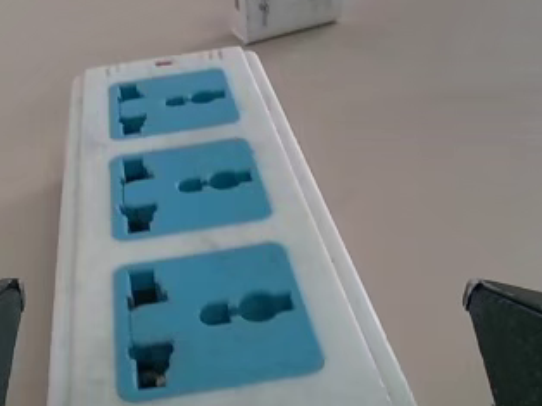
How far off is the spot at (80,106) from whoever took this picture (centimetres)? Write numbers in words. Eighteen centimetres
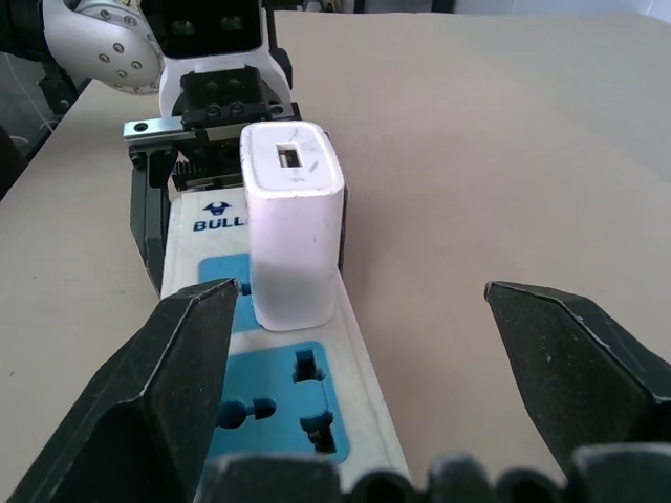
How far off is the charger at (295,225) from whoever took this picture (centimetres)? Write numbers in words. Eleven centimetres
